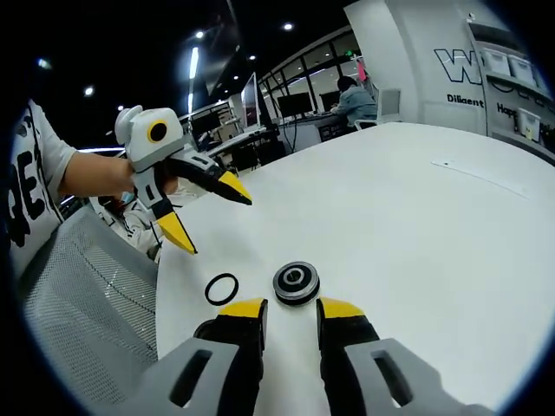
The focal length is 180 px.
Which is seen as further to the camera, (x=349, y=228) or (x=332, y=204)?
(x=332, y=204)

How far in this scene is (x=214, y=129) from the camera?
3077 mm

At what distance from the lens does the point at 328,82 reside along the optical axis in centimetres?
317.0

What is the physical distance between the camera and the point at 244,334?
0.07 meters

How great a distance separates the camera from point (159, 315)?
6.60 inches

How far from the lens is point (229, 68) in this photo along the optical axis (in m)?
0.51

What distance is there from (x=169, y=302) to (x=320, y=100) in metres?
4.36

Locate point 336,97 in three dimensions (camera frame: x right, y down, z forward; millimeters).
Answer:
(932, -2135, 2807)

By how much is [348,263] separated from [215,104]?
5323 millimetres

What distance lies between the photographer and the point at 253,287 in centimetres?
18.5

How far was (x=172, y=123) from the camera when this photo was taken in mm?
168

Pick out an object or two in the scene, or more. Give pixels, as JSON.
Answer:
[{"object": "loose black rubber ring", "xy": [221, 288]}]

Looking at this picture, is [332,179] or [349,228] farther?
[332,179]

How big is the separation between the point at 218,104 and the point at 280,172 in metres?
4.95

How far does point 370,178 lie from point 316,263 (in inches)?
8.66

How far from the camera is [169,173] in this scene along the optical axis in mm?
216

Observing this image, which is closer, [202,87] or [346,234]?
[346,234]

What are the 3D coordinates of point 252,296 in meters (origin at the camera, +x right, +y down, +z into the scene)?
(-0.035, 0.086, 0.174)
